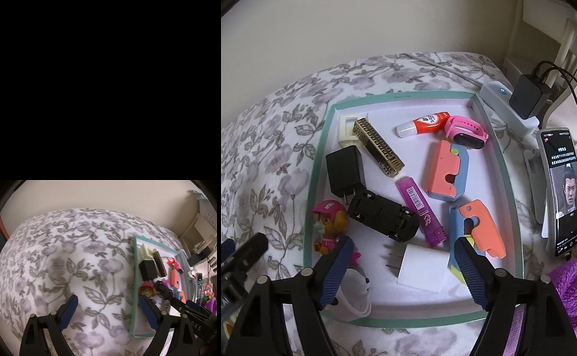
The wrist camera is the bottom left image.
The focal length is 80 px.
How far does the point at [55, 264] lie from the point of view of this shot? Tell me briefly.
Estimated at 20.3 cm.
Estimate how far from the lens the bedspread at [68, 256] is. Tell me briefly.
I'd say 21.9 cm.
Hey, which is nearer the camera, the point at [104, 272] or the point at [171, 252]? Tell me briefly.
The closer one is the point at [104, 272].
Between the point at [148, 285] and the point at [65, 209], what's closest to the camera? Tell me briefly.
Going with the point at [148, 285].
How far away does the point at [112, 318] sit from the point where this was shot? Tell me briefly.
That's 16.7 cm.
